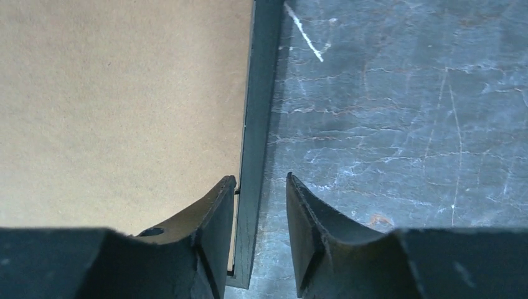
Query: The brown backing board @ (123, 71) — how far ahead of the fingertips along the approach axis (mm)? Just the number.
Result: 71
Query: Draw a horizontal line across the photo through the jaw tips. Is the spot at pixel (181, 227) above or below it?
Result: below
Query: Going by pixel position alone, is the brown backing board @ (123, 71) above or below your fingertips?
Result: above
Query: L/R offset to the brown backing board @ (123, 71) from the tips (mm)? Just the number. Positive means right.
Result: -90
